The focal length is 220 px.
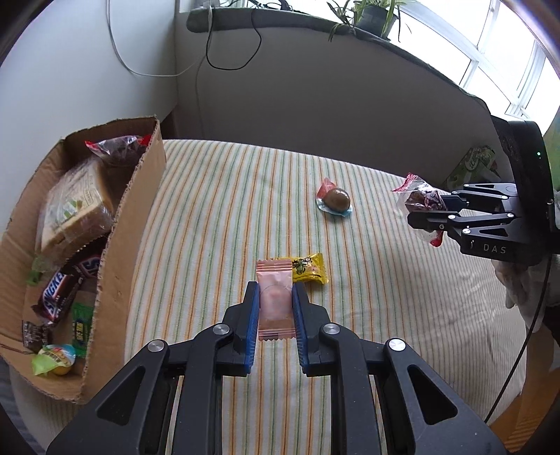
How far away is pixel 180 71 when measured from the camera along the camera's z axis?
0.442 metres

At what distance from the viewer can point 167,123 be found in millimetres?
567

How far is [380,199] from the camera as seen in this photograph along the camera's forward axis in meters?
0.246

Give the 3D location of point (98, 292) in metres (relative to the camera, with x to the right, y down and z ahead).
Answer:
(-0.097, 0.033, 0.083)

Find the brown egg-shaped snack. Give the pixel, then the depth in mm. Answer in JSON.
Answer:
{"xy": [336, 200], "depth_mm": 212}

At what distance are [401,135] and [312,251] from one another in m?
0.645

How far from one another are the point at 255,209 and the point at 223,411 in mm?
178

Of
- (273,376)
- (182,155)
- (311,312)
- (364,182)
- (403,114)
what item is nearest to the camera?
(311,312)

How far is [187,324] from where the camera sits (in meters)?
0.140

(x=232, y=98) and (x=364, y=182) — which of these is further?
(x=232, y=98)

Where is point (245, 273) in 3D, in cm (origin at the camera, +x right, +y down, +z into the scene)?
(-2.5, 3.4, 17.1)

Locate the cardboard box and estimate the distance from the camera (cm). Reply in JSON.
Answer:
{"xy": [129, 245], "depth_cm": 13.5}

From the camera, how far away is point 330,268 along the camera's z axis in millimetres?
185

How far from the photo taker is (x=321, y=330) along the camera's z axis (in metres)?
0.075

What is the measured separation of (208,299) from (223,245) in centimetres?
4.8

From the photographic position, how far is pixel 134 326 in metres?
0.129

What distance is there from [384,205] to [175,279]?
0.242m

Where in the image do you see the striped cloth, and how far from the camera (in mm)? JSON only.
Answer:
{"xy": [217, 209], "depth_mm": 197}

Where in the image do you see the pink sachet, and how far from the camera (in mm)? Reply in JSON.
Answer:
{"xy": [275, 302], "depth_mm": 115}

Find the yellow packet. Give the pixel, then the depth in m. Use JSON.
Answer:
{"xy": [310, 268], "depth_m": 0.172}

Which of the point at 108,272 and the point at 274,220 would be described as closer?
the point at 108,272

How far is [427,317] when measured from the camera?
0.554 feet
